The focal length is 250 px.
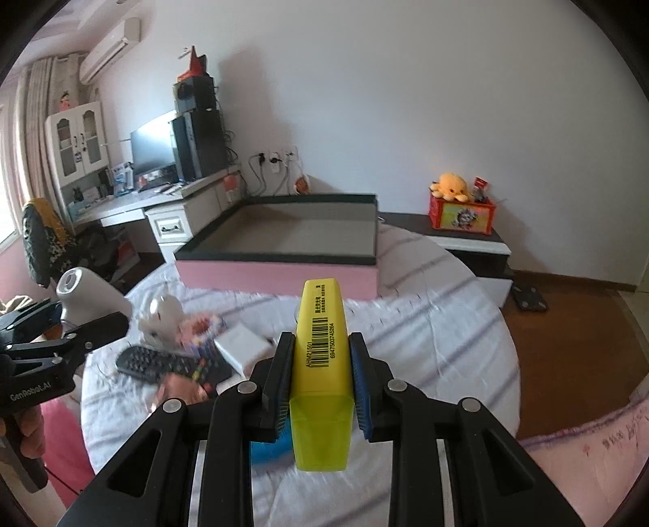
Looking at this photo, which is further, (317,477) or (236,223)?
(236,223)

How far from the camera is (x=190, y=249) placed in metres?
0.34

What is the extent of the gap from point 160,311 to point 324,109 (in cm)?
123.8

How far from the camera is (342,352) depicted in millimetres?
101

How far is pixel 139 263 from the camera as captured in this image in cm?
196.6

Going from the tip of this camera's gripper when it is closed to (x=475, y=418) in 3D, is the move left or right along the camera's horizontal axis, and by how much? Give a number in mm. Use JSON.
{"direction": "right", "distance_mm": 45}

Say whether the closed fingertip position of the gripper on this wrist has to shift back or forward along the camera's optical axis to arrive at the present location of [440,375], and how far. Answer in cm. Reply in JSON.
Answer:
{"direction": "forward", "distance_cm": 5.8}

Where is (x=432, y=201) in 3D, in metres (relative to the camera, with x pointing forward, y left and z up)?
(1.142, -0.576, 0.388)

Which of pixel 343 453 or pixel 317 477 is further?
pixel 317 477

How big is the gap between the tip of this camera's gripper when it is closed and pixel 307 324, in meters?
0.02

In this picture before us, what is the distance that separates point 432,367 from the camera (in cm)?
19.7

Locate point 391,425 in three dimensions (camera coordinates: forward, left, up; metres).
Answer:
(0.061, -0.021, -0.043)

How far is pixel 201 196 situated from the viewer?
1.05 m

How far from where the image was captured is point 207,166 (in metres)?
1.10

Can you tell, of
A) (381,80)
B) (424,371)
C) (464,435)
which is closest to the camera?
(464,435)

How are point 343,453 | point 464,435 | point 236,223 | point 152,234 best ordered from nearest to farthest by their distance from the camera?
point 464,435
point 343,453
point 236,223
point 152,234

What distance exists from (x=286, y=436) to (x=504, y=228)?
1567 millimetres

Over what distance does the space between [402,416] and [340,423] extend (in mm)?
34

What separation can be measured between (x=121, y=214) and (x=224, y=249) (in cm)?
118.2

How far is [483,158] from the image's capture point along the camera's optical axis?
3.273ft

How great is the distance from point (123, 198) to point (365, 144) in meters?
1.63

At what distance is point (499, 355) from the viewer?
190mm

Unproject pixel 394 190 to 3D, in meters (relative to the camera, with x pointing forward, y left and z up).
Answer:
(1.237, -0.400, 0.466)

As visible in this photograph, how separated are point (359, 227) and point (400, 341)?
262mm

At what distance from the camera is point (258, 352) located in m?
0.21

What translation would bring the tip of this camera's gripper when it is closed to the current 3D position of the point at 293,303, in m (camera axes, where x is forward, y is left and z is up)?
(0.162, 0.031, 0.006)
